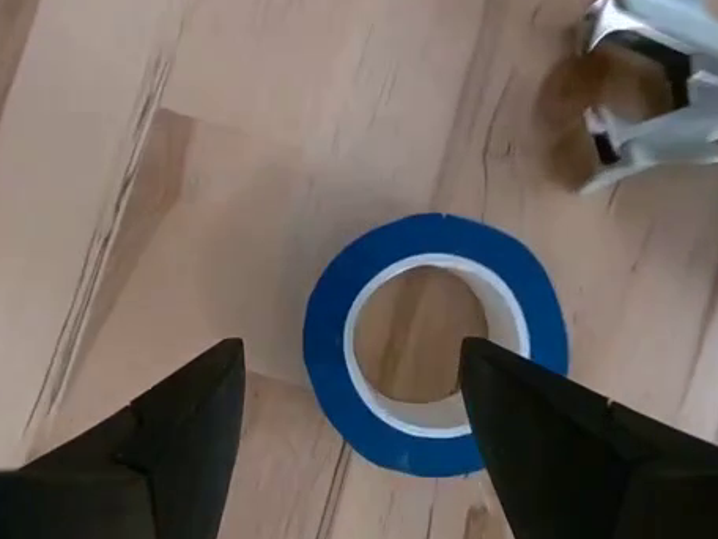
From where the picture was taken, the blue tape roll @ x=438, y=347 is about 138 mm away.
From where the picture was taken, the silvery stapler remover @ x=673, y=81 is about 138 mm away.
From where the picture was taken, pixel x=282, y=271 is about 136 mm away.
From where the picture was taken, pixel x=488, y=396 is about 94 mm away.
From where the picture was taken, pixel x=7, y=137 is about 131 mm away.
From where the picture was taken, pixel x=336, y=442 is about 136 mm away.
